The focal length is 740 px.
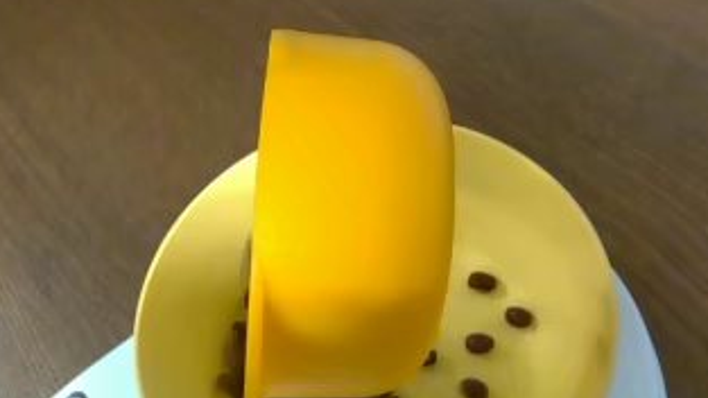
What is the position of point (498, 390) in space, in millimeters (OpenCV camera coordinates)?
(39, 53, 210)

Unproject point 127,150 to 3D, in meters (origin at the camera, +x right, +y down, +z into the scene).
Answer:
(-0.108, -0.023, 0.341)

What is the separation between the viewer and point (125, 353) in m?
0.255

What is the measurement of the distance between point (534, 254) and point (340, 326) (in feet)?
0.390

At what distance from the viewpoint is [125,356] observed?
25.4 cm

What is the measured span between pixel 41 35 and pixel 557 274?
0.328 meters

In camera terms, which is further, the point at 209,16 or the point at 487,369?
the point at 209,16

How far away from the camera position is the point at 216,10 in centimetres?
39.1

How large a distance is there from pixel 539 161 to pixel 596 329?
138mm

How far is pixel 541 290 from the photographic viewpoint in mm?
208

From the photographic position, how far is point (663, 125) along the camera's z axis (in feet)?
1.017

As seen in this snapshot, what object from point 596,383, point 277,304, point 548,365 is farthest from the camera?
point 548,365

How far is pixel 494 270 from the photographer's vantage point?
0.740ft

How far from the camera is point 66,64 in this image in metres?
0.384

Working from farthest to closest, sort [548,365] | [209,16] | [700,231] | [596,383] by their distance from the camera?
[209,16], [700,231], [548,365], [596,383]

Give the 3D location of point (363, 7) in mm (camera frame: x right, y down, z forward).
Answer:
(4, -97, 375)

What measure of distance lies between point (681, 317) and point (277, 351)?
0.666 feet

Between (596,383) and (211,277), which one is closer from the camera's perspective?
(596,383)

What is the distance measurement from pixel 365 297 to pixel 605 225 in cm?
20.8

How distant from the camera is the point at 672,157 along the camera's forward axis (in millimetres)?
300

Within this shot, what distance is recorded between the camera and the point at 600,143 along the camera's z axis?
309 millimetres

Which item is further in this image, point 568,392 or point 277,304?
point 568,392

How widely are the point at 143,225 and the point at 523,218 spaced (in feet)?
0.575
